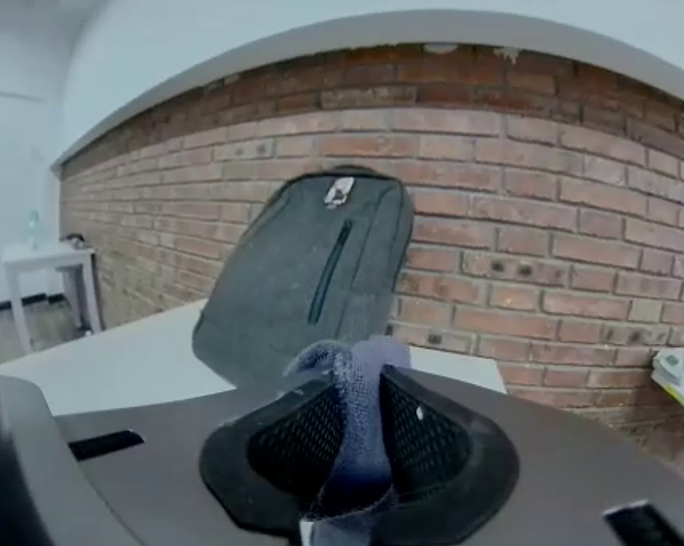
Camera-to-point (345,144) range? Give it in millimeters. Roughly 511 millimetres.
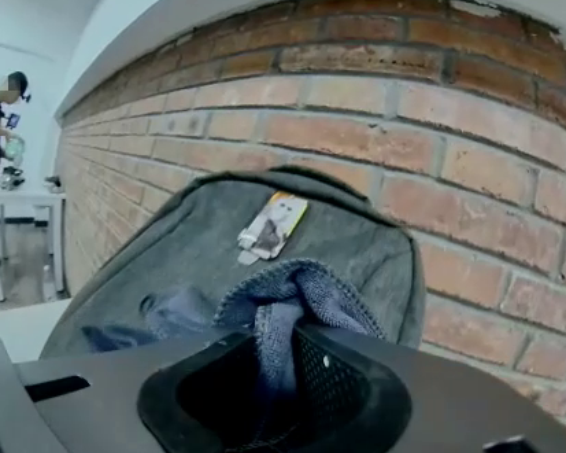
Camera-to-point (204,262) range? Give it in millimeters. Roughly 176 millimetres.
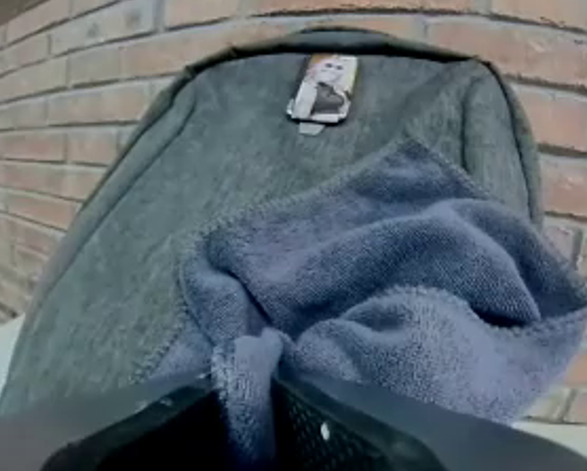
Camera-to-point (155,389) range? Give it in millimeters. Roughly 86 millimetres.
